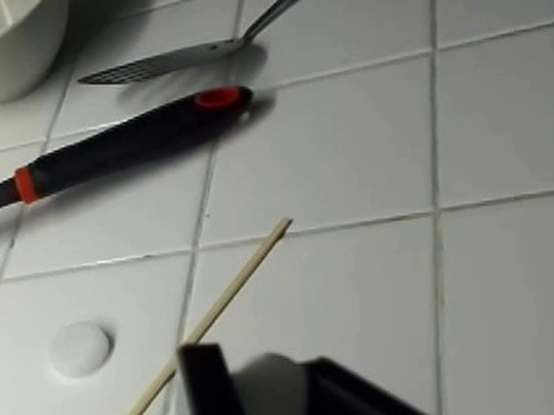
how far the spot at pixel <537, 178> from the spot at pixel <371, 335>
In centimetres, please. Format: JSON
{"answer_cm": 9.8}
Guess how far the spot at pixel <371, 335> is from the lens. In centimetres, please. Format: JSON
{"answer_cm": 40.3}
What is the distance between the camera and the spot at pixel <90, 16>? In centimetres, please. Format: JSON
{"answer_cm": 67.1}
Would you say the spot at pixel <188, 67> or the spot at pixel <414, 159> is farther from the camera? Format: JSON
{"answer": "spot at pixel <188, 67>"}
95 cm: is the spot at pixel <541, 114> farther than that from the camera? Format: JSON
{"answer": false}
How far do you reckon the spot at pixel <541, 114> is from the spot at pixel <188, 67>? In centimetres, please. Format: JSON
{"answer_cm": 20.7}
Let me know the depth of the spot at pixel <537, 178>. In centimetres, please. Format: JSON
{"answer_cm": 43.5}
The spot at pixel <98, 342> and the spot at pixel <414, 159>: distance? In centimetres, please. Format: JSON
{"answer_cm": 16.6}
